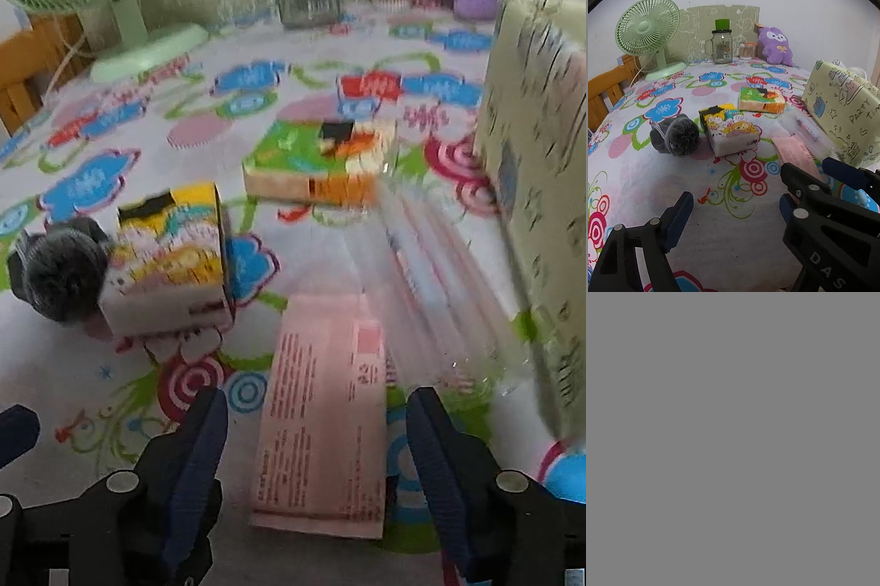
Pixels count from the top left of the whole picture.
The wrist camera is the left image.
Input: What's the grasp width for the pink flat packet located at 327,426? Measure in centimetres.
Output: 4.0 centimetres
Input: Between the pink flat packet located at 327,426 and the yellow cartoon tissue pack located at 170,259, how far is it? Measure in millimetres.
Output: 91 millimetres
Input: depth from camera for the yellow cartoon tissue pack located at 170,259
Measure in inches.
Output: 6.7 inches
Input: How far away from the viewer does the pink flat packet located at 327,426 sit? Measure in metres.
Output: 0.132 metres
